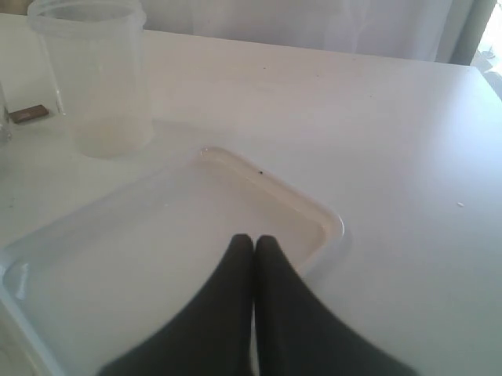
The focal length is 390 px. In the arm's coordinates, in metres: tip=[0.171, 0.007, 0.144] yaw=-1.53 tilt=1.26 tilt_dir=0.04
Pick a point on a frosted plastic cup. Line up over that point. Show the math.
Frosted plastic cup: at (89, 37)
Spot straight below the gripper: below the picture
Error right in the picture ≈ -0.124 m
Error up in the picture ≈ 0.225 m
Picture right, in the arm's axes = (cos(yaw), sin(yaw)) = (cos(-1.53), sin(-1.53)) = (0.041, -0.999)
Picture up, in the arm's axes = (-sin(yaw), cos(yaw)) = (0.999, 0.041)
Move = error right * picture right + error up * picture up = -0.124 * (0.041, -0.999) + 0.225 * (0.999, 0.041) = (0.220, 0.133) m
New position = tip + move = (0.171, 0.007) + (0.220, 0.133) = (0.391, 0.140) m
Length of the move = sqrt(0.220^2 + 0.133^2) = 0.257 m
Lined up before the move (within 0.02 m)? 0.257 >= 0.02, so no
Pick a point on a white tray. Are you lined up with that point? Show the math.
White tray: at (95, 281)
Spot straight below the gripper: below the picture
Error right in the picture ≈ -0.102 m
Error up in the picture ≈ 0.089 m
Picture right, in the arm's axes = (cos(yaw), sin(yaw)) = (cos(-1.53), sin(-1.53)) = (0.041, -0.999)
Picture up, in the arm's axes = (-sin(yaw), cos(yaw)) = (0.999, 0.041)
Move = error right * picture right + error up * picture up = -0.102 * (0.041, -0.999) + 0.089 * (0.999, 0.041) = (0.085, 0.106) m
New position = tip + move = (0.171, 0.007) + (0.085, 0.106) = (0.256, 0.113) m
Length of the move = sqrt(0.085^2 + 0.106^2) = 0.136 m
Lined up (within 0.02 m)? 0.136 >= 0.02, so no
